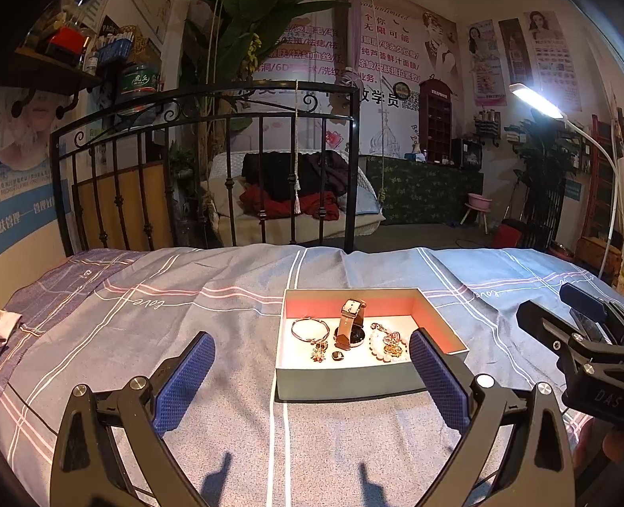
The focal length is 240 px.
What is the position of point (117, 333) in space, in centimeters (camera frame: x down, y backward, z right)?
(11.5, -26.1, -28.9)

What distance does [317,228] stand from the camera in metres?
1.424

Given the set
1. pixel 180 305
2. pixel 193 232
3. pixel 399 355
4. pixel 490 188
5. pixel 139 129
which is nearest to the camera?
pixel 399 355

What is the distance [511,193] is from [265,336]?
331.3 cm

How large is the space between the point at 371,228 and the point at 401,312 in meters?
1.272

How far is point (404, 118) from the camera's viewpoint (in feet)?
8.347

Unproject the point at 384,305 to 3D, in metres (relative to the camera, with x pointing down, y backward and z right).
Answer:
(0.076, -0.341, 0.106)

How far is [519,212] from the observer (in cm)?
210.4

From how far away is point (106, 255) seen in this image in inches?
20.83

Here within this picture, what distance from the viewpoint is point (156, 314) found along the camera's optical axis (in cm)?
32.0

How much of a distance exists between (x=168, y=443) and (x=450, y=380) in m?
0.221

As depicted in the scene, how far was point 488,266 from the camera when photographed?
1.598 ft

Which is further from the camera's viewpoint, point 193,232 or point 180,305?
point 193,232

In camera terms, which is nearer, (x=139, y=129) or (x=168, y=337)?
(x=168, y=337)

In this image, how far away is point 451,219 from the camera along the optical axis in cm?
267.7

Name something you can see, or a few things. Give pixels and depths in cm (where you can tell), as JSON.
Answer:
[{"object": "thin bangle", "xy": [310, 330]}, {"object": "white cloth", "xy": [6, 322]}, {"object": "open shallow box", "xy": [345, 378], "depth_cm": 19.5}, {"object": "black iron headboard", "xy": [210, 161]}, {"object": "grey-blue striped cover", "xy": [155, 312], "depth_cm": 32.2}, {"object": "watch", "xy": [350, 326], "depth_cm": 27.4}]

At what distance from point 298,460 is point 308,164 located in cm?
166.7

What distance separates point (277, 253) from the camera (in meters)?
0.526
